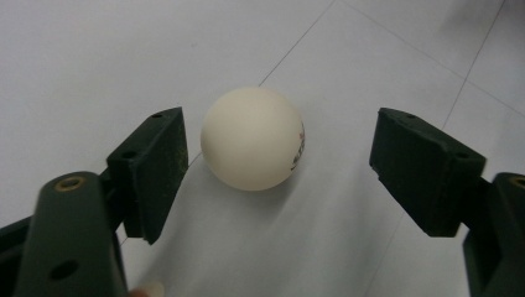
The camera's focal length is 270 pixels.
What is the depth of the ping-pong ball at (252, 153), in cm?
9.5
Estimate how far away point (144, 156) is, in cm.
6.8
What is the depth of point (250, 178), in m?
0.09
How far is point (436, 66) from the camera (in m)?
0.16
